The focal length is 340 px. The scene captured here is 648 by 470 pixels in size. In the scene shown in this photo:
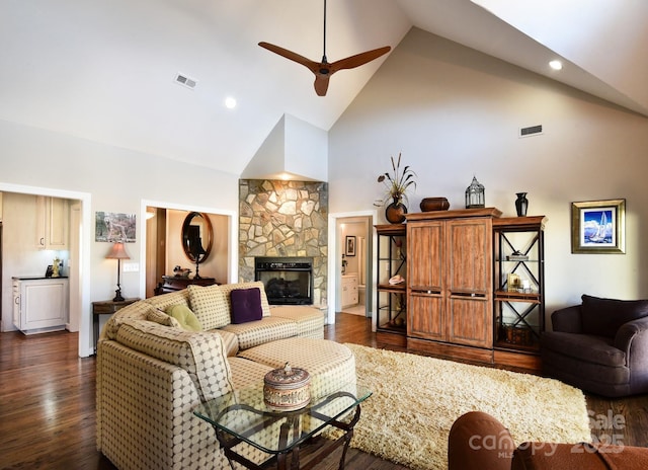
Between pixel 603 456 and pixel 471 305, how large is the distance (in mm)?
4025

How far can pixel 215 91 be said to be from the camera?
483cm

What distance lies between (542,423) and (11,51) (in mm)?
5816

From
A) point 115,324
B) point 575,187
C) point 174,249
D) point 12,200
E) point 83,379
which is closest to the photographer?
point 115,324

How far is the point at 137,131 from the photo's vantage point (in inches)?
186

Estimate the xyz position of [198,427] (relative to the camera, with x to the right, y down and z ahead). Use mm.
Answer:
(-663, 1022, 1801)

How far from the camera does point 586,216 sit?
4191mm

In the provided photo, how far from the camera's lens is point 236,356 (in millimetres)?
3148

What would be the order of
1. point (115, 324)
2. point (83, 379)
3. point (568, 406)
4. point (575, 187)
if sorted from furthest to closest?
point (575, 187), point (83, 379), point (568, 406), point (115, 324)

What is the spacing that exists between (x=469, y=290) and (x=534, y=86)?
9.46ft

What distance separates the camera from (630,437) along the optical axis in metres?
2.53

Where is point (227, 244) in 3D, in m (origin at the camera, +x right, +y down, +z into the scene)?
(-1.91, 0.19, 6.72)

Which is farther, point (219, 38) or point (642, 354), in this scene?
point (219, 38)

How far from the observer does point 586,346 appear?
333cm

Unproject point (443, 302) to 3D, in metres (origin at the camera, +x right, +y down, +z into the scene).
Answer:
(1.63, 0.91, 4.61)

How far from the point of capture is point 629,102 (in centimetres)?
376

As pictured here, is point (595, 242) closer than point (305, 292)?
Yes

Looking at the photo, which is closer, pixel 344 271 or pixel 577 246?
pixel 577 246

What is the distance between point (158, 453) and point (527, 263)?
4655 mm

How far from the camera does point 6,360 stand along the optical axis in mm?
4223

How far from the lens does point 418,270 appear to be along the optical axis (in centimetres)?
484

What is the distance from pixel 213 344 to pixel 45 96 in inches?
151

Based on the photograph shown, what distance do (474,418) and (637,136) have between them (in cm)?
450
